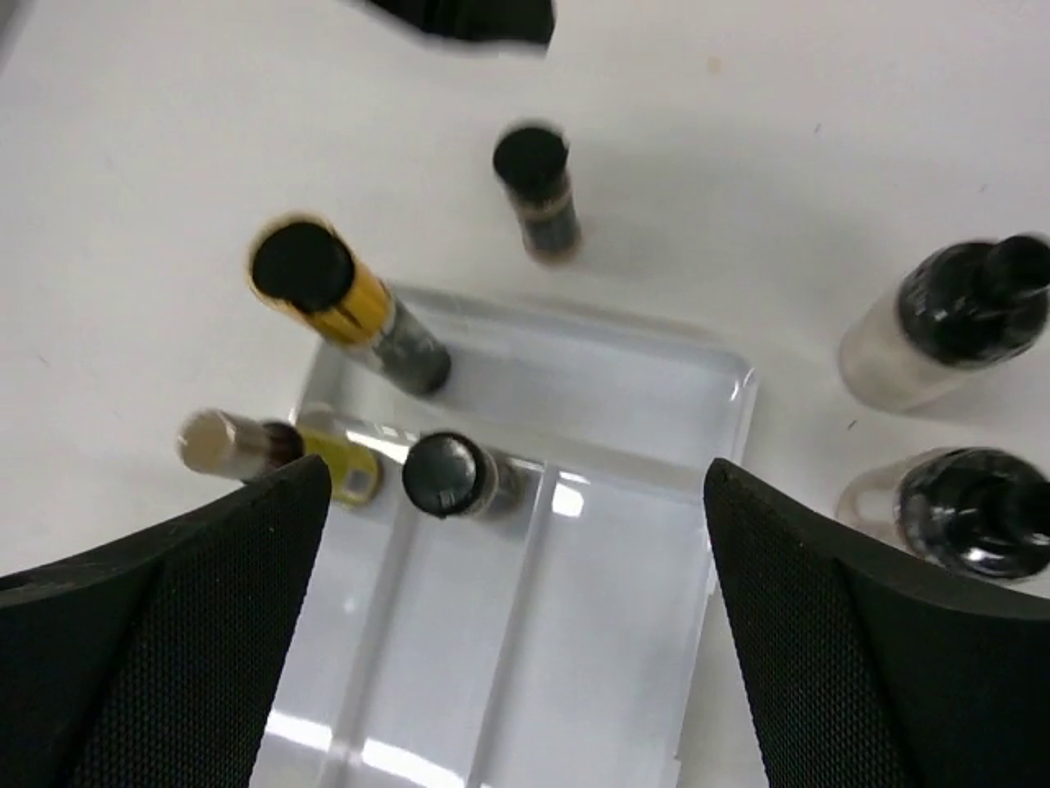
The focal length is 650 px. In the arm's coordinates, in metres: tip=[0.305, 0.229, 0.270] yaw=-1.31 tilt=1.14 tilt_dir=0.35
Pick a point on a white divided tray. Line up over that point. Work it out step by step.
White divided tray: pixel (515, 652)
Where the gripper would land: (604, 526)
Gap right in the image ≈ -0.054 m
Gap up in the image ≈ -0.074 m
Image right, in the arm's axes = (cos(yaw), sin(yaw)) = (cos(-1.31), sin(-1.31)) = (0.258, -0.966)
Image up, in the arm's axes = (-sin(yaw), cos(yaw)) = (0.966, 0.258)
Move = gap right × image right + gap up × image up = -0.054 × (0.258, -0.966) + (-0.074) × (0.966, 0.258) = (-0.085, 0.033) m
Target = tip + move = (0.305, 0.229) + (-0.085, 0.033) = (0.220, 0.262) m
Distance to move = √((-0.085)² + 0.033²) = 0.091 m
Lined up before moving (within 0.02 m)? 0.091 ≥ 0.02, so no
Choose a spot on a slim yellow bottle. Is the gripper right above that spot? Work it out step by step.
Slim yellow bottle: pixel (223, 444)
Where the gripper would land: (604, 526)
Gap right in the image ≈ -0.148 m
Gap up in the image ≈ 0.026 m
Image right, in the arm's axes = (cos(yaw), sin(yaw)) = (cos(-1.31), sin(-1.31)) = (0.258, -0.966)
Image up, in the arm's axes = (-sin(yaw), cos(yaw)) = (0.966, 0.258)
Move = gap right × image right + gap up × image up = -0.148 × (0.258, -0.966) + 0.026 × (0.966, 0.258) = (-0.013, 0.150) m
Target = tip + move = (0.305, 0.229) + (-0.013, 0.150) = (0.292, 0.379) m
Distance to move = √((-0.013)² + 0.150²) = 0.151 m
Lined up (within 0.02 m)? 0.151 ≥ 0.02, so no
